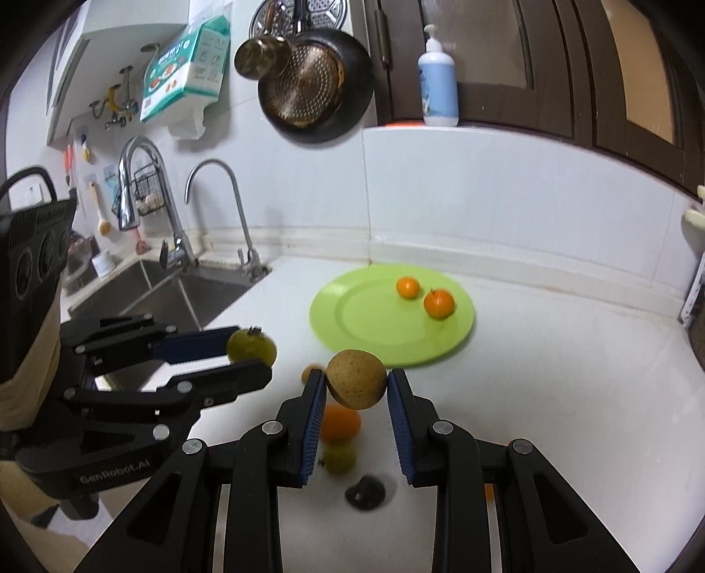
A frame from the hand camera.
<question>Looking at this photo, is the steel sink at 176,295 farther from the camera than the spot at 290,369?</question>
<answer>yes</answer>
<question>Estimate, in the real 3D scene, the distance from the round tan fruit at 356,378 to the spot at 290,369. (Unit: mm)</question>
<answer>213</answer>
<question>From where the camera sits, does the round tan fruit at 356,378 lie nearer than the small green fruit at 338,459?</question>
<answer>yes</answer>
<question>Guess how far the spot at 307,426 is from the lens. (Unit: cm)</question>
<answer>7.7</answer>
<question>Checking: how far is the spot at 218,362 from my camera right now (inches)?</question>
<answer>11.9</answer>
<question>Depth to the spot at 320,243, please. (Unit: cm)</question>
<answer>53.4</answer>
